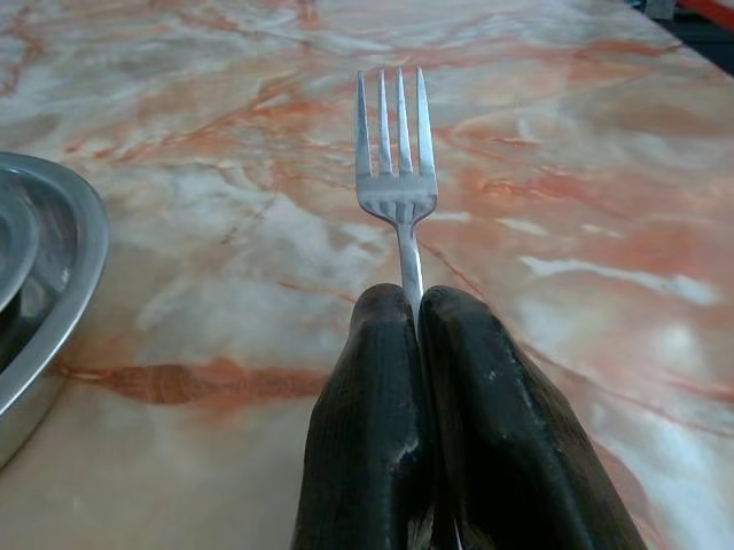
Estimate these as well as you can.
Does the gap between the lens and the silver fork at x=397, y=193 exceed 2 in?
Yes
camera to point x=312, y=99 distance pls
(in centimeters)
Roughly 30.4 cm
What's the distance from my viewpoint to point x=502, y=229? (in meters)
Roughly 0.198 m
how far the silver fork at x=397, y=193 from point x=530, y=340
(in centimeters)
Roughly 6.7 cm
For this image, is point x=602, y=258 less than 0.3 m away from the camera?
Yes
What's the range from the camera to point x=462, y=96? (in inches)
Roughly 11.9 in
